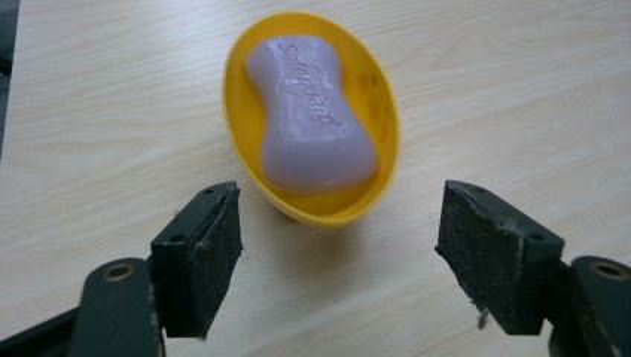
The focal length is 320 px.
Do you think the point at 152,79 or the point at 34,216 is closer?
the point at 34,216

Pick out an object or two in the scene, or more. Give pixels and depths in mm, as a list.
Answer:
- yellow oval soap dish (386,142): 153 mm

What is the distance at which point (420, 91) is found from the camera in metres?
0.228

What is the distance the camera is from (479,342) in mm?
146

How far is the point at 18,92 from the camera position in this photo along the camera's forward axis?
212 millimetres

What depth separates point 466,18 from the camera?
277mm

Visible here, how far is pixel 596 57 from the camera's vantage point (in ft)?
0.846

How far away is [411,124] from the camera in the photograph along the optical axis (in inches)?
8.36

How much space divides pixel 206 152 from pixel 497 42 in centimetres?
24.5

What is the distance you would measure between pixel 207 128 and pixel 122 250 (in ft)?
0.278

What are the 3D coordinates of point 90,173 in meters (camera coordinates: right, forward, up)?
(-0.129, 0.183, 0.003)

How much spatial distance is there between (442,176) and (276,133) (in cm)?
11.1

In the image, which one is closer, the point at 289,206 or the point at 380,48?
the point at 289,206

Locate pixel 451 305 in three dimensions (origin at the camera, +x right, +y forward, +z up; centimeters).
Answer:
(6.5, 15.4, -6.1)

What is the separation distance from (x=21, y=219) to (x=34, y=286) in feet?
0.131

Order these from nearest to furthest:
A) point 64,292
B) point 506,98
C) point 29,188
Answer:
point 64,292, point 29,188, point 506,98

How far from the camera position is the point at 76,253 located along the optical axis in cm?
15.9

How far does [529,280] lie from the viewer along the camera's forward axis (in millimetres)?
68
